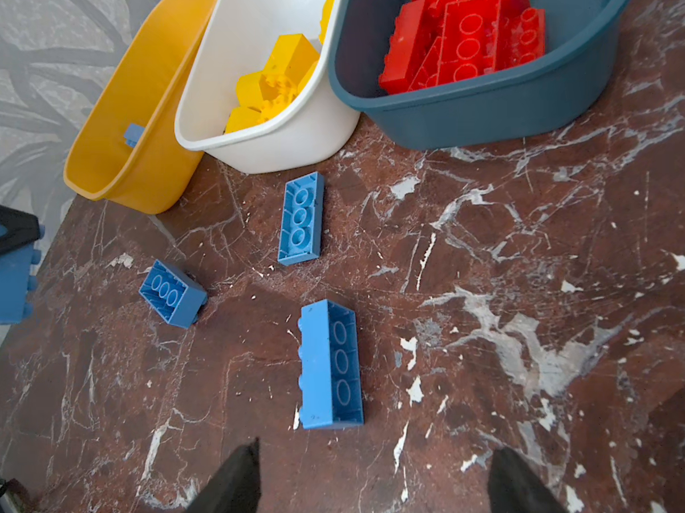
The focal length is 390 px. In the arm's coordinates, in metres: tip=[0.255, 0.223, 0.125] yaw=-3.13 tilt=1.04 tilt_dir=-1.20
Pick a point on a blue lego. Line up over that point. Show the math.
Blue lego: pixel (331, 408)
Going straight down, the gripper lands at: (489, 458)
Gap right in the picture ≈ -0.070 m
Gap up in the picture ≈ 0.022 m
Picture right, in the arm's axes = (cos(yaw), sin(yaw)) = (cos(-3.13), sin(-3.13)) = (-1.000, -0.012)
Picture up, in the arm's axes = (-sin(yaw), cos(yaw)) = (0.012, -1.000)
Move = gap right · picture right + gap up · picture up = -0.070 · (-1.000, -0.012) + 0.022 · (0.012, -1.000) = (0.070, -0.021) m
Target = tip + move = (0.255, 0.223) + (0.070, -0.021) = (0.325, 0.202) m
Length of the move = √(0.070² + (-0.021)²) = 0.073 m
Lined up before the move (within 0.02 m)? 0.073 ≥ 0.02, so no
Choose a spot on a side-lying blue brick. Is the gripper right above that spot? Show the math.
Side-lying blue brick: pixel (4, 280)
Going straight down, the gripper lands at: (489, 458)
Gap right in the picture ≈ -0.239 m
Gap up in the picture ≈ 0.090 m
Picture right, in the arm's axes = (cos(yaw), sin(yaw)) = (cos(-3.13), sin(-3.13)) = (-1.000, -0.012)
Picture up, in the arm's axes = (-sin(yaw), cos(yaw)) = (0.012, -1.000)
Move = gap right · picture right + gap up · picture up = -0.239 · (-1.000, -0.012) + 0.090 · (0.012, -1.000) = (0.240, -0.087) m
Target = tip + move = (0.255, 0.223) + (0.240, -0.087) = (0.495, 0.136) m
Length of the move = √(0.240² + (-0.087)²) = 0.255 m
Lined up (within 0.02 m)? 0.255 ≥ 0.02, so no
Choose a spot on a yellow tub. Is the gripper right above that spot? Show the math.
Yellow tub: pixel (141, 178)
Going straight down, the gripper lands at: (489, 458)
Gap right in the picture ≈ -0.277 m
Gap up in the picture ≈ 0.220 m
Picture right, in the arm's axes = (cos(yaw), sin(yaw)) = (cos(-3.13), sin(-3.13)) = (-1.000, -0.012)
Picture up, in the arm's axes = (-sin(yaw), cos(yaw)) = (0.012, -1.000)
Move = gap right · picture right + gap up · picture up = -0.277 · (-1.000, -0.012) + 0.220 · (0.012, -1.000) = (0.280, -0.217) m
Target = tip + move = (0.255, 0.223) + (0.280, -0.217) = (0.535, 0.006) m
Length of the move = √(0.280² + (-0.217)²) = 0.354 m
Lined up (within 0.02 m)? 0.354 ≥ 0.02, so no
